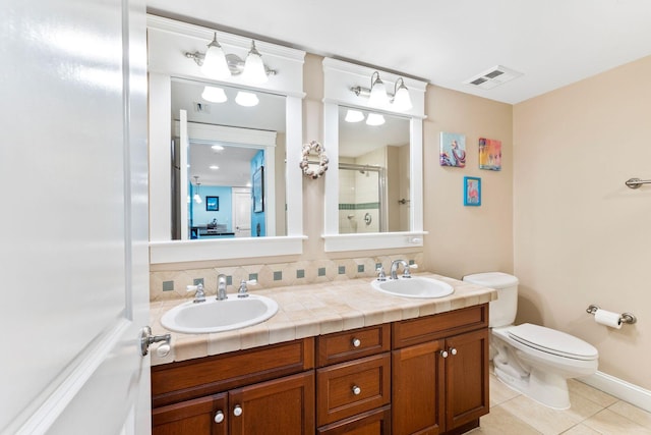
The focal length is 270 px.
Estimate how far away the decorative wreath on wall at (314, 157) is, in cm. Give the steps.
Edges: (314, 140), (314, 179)
Real size: about 24.8 cm
Size in the image = 179 - 140 = 39 px
Distance = focal length * real size / size in the image = 270 * 24.8 / 39 = 171.7 cm
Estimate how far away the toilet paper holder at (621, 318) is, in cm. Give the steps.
Edges: (585, 309), (636, 321)
Real size: about 35.7 cm
Size in the image = sqrt((636 - 585)^2 + (321 - 309)^2) = 52 px
Distance = focal length * real size / size in the image = 270 * 35.7 / 52 = 185.4 cm
